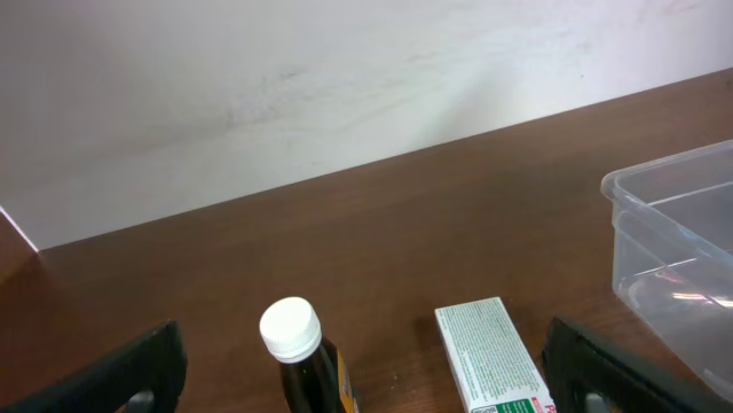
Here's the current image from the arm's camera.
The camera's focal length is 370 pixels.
1. The white-and-green cardboard box at pixel (499, 383) sits toward which compass direction, west or east, if this photo was taken with the camera level and looking south?
west
2. If a hook dragged the white-and-green cardboard box at pixel (499, 383) horizontally until it lined up with the picture's centre, would it move left or right?
left
